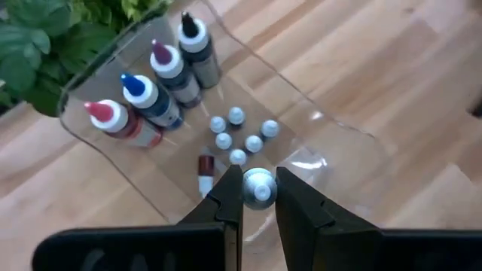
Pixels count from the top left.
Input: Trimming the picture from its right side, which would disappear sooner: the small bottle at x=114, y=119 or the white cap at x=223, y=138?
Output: the white cap
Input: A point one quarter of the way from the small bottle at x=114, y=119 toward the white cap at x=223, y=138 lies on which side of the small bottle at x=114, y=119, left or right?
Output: right
